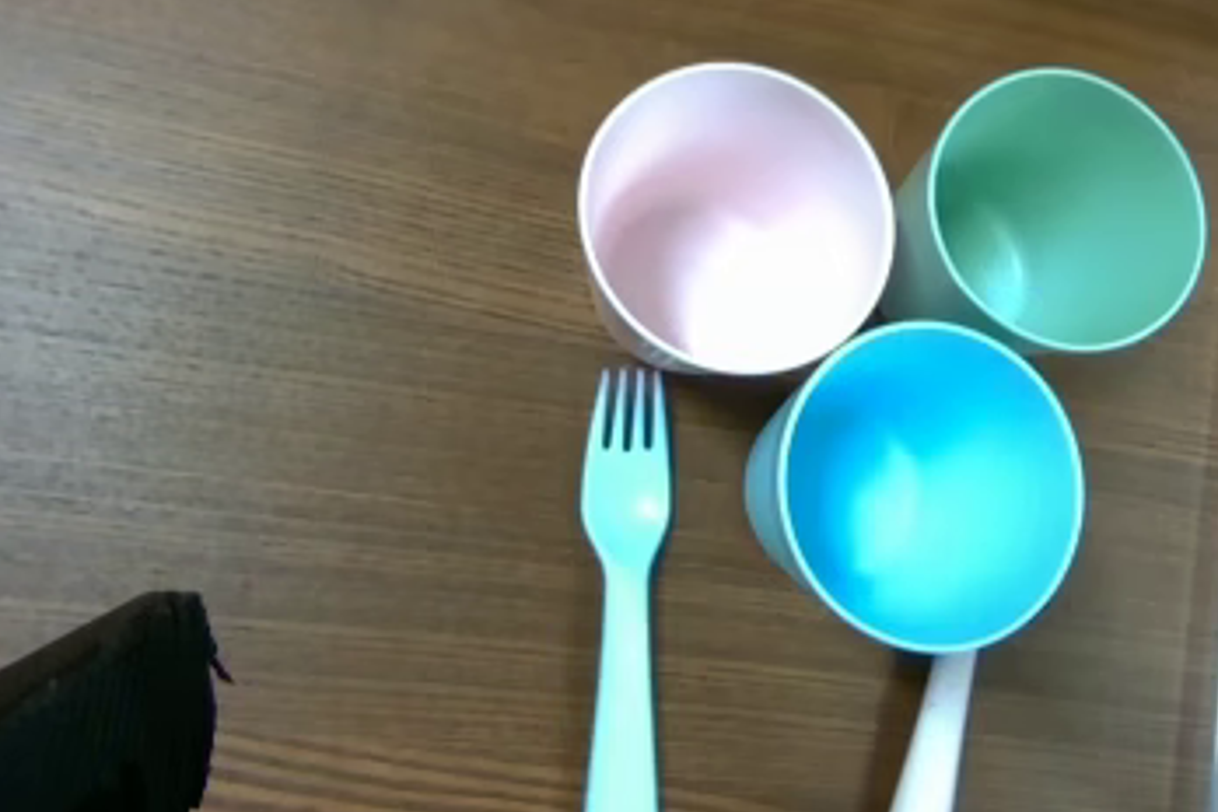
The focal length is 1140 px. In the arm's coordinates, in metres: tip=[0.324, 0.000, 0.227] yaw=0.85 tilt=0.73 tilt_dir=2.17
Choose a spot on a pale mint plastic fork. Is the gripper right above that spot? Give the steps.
Pale mint plastic fork: pixel (628, 456)
Going straight down, the gripper lands at: (577, 569)
Gap right in the picture ~ 0.013 m
Gap up in the picture ~ 0.031 m
Picture right, in the arm's axes = (cos(yaw), sin(yaw)) = (cos(0.85), sin(0.85)) = (0.660, 0.751)
Picture up, in the arm's axes = (-sin(yaw), cos(yaw)) = (-0.751, 0.660)
Move = gap right * picture right + gap up * picture up = 0.013 * (0.660, 0.751) + 0.031 * (-0.751, 0.660) = (-0.015, 0.030) m
Target = tip + move = (0.324, 0.000) + (-0.015, 0.030) = (0.309, 0.030) m
Distance to move = sqrt((-0.015)**2 + 0.030**2) = 0.034 m
Lined up (within 0.02 m)? 0.034 >= 0.02, so no
